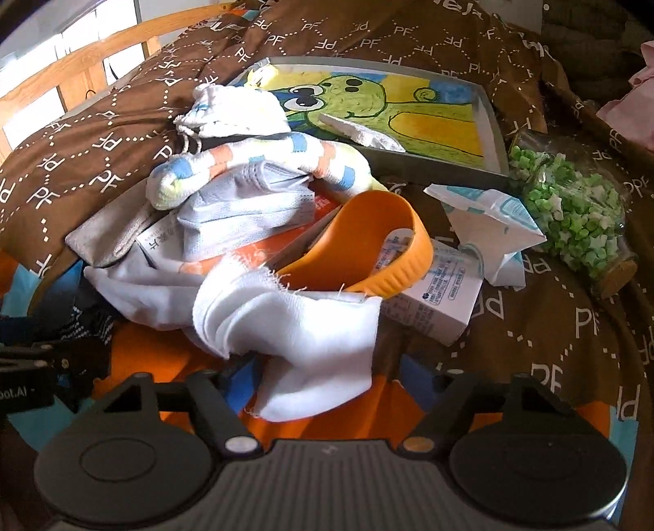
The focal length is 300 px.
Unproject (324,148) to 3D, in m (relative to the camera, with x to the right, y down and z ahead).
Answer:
(-0.004, -0.080, 0.169)

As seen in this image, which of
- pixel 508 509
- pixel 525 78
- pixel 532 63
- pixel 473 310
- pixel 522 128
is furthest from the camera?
pixel 532 63

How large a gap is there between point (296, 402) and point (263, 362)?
0.089 feet

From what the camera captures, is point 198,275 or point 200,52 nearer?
point 198,275

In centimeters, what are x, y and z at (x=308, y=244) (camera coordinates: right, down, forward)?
(-1.5, -2.7, 20.8)

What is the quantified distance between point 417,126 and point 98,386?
0.41m

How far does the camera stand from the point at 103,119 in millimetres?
249

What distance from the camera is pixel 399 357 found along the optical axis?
190 millimetres

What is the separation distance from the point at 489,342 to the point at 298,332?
0.418 ft

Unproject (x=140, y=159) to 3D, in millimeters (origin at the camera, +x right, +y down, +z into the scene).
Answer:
(-211, -136, 266)

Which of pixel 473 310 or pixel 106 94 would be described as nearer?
pixel 473 310

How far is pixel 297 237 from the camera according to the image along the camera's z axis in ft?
0.64

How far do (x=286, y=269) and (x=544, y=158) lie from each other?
0.24 m

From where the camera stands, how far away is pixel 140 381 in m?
0.07

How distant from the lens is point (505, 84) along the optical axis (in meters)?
0.29

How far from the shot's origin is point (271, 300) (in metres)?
0.12

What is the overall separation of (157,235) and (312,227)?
0.347ft

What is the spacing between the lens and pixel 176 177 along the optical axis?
0.12m

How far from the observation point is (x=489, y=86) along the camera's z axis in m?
0.33

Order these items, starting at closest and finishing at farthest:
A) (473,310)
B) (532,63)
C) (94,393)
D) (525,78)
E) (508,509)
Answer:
(508,509)
(94,393)
(473,310)
(525,78)
(532,63)

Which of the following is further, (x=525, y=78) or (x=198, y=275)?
(x=525, y=78)

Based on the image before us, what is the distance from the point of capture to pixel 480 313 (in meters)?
0.19

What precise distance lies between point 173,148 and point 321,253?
251 millimetres
